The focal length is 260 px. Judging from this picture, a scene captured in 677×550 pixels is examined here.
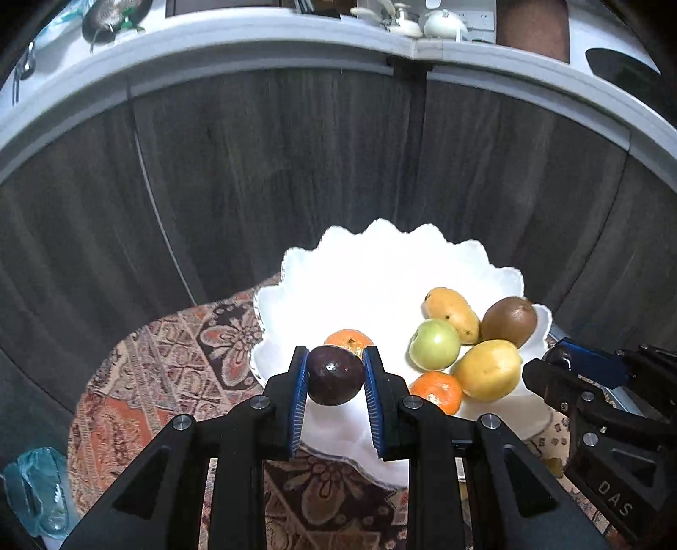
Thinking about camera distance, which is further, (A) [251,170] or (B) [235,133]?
(A) [251,170]

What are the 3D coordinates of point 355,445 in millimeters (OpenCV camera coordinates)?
(14, 113, 162)

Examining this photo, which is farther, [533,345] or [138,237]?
[138,237]

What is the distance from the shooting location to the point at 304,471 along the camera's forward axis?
169mm

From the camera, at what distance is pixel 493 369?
175 mm

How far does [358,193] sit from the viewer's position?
452 millimetres

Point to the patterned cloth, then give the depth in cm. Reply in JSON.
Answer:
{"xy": [182, 364], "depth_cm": 23.5}

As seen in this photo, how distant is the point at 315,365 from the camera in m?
0.105

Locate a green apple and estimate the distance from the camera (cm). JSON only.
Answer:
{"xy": [433, 342], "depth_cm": 20.6}

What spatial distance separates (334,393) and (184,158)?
0.305 meters

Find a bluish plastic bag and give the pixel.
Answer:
[39,485]

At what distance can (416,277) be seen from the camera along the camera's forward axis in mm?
301

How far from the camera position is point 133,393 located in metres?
0.198

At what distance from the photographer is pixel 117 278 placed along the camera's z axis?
26.4 centimetres

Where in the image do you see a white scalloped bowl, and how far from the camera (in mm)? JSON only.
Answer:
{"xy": [380, 262], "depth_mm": 302}

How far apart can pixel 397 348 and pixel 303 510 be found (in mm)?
176

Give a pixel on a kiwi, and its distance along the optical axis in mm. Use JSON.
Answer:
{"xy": [510, 320], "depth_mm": 192}

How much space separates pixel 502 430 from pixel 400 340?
0.657ft

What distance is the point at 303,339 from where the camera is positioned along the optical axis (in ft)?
0.760

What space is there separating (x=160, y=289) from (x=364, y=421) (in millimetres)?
326

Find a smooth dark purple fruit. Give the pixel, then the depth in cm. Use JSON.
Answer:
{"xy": [336, 375], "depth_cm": 10.4}

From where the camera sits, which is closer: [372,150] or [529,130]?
[529,130]

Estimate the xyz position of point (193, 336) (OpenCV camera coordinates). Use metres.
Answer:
(-0.161, 0.056, 0.261)
